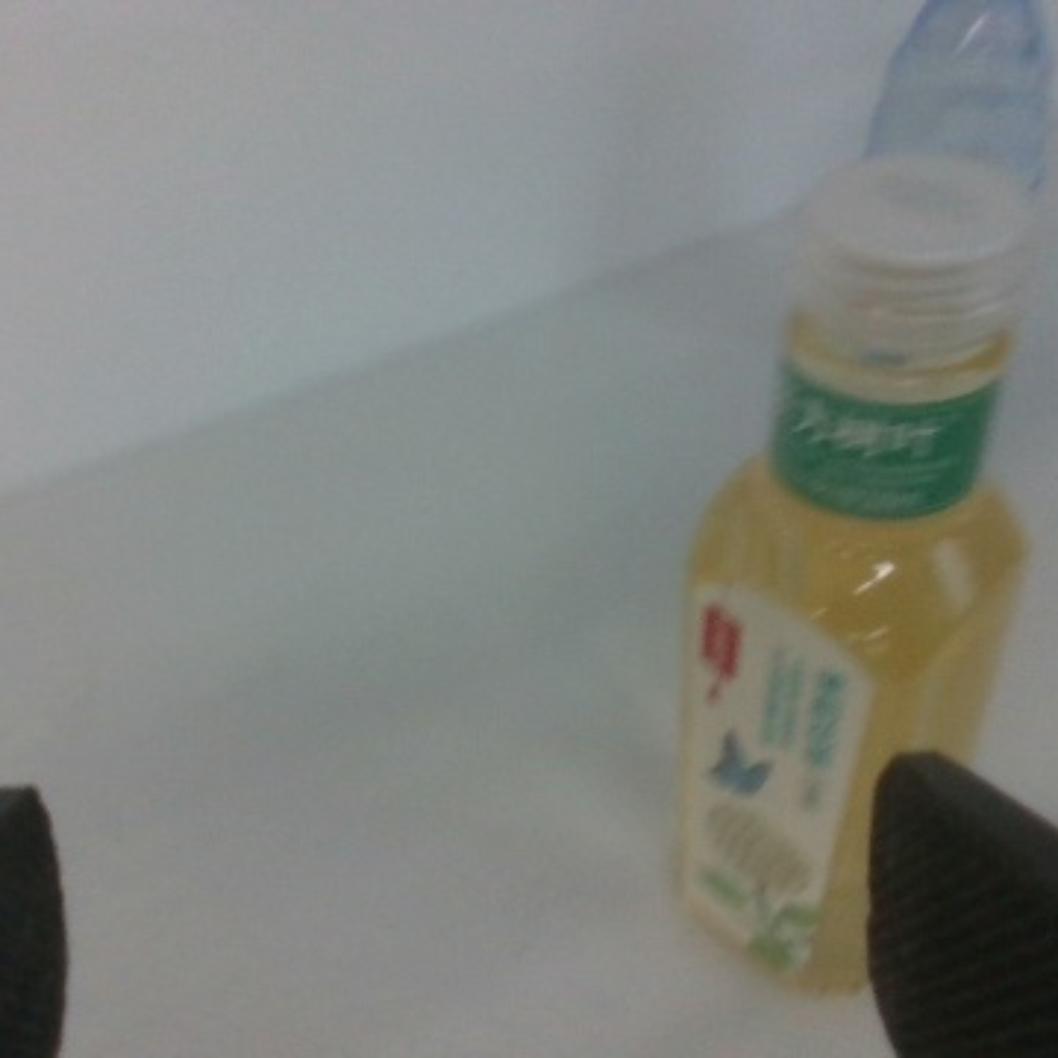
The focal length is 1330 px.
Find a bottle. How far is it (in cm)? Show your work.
Position in the image: (856, 559)
Endpoints: (703, 522), (1012, 609)
Span in the image = √((1012 - 703)² + (609 - 522)²) = 321 px
Actual span ≈ 6.7 cm
Distance from the camera = focal length · actual span / span in the image = 1330 · 6.7 / 321 = 27.8 cm
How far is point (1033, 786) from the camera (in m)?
0.391
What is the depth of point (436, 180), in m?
0.564
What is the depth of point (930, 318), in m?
0.233
